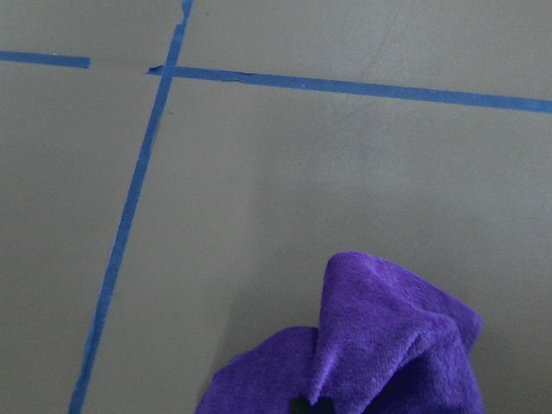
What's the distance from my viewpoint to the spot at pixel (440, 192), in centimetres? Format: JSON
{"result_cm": 28.0}
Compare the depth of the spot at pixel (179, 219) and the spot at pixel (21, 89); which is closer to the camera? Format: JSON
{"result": "spot at pixel (179, 219)"}
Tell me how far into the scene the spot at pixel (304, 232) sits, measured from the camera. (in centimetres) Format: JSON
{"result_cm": 28.3}
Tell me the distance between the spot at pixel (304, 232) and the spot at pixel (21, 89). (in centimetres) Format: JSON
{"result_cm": 27.6}
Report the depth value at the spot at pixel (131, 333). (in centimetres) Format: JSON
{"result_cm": 27.9}
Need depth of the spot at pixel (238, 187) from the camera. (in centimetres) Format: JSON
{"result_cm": 29.8}
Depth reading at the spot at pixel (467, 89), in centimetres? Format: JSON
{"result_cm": 29.7}
